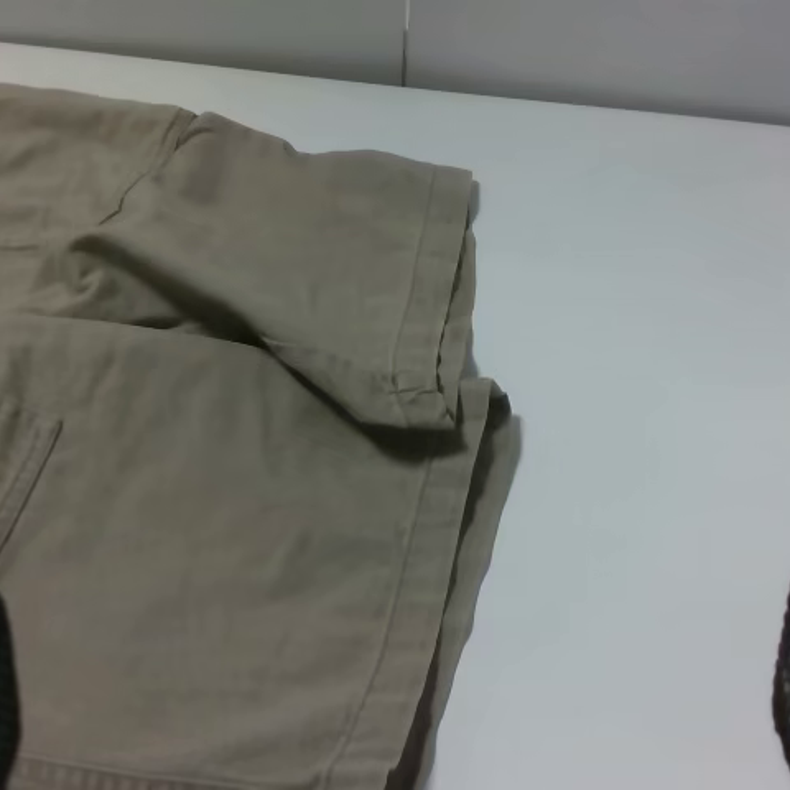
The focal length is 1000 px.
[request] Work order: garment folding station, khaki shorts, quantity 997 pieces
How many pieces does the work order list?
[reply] The work order lists 997 pieces.
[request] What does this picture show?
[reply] It shows part of a pair of olive-khaki shorts lying on a smooth white surface, with dark shapes just visible at the left and right edges.
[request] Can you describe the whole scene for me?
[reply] A pair of brownish-green shorts lies on its side of a white surface, with the leg openings pointing right and some creases in the fabric. The right part of the surface is bare, and a grey panelled backdrop with a vertical seam runs along the top. Dark objects, probably the gripper's fingers, poke in at the lower left and right edges.
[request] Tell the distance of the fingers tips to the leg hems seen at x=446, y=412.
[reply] About 322 mm.
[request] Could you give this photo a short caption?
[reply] Khaki shorts laid out on a white table.
